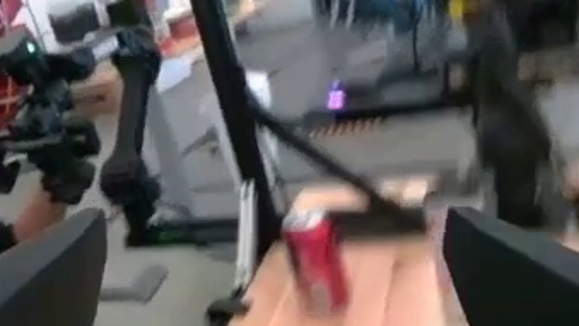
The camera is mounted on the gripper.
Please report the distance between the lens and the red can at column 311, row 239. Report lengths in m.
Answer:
Close to 0.631 m.
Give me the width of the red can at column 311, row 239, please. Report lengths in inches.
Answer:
Roughly 2.2 in.
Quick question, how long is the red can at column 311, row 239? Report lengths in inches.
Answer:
around 4.9 in
